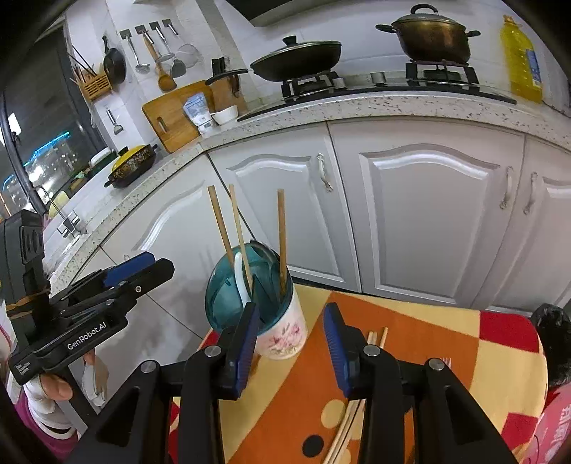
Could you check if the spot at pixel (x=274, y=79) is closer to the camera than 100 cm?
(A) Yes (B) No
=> A
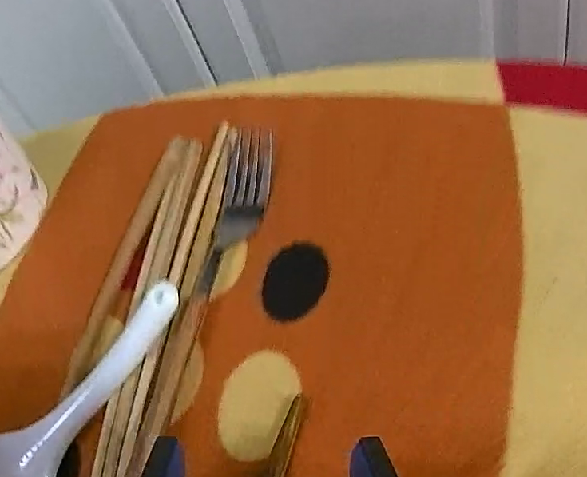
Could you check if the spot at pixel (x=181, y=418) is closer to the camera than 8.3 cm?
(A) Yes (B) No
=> B
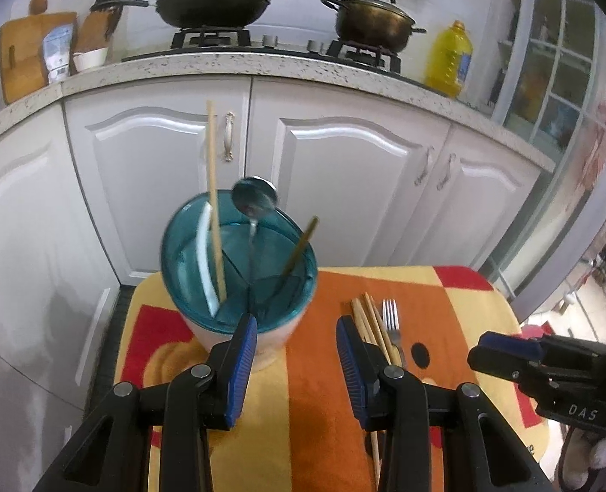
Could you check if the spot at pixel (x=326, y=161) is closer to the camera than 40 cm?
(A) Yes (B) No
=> B
